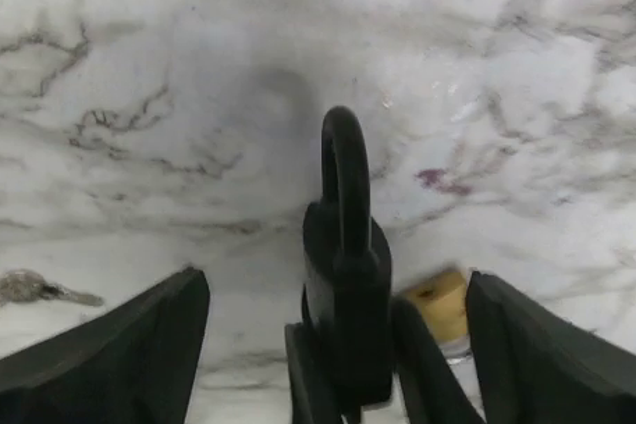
Q1. To get to the black padlock at [347, 295] in this view, which way must the tiny silver-grey metal key at [22, 285] slide, left or right?
A1. right

Q2. Would the fingertips end up short of the tiny silver-grey metal key at [22, 285] if the gripper moved forward exactly 5 cm? Answer yes or no.
A2. no

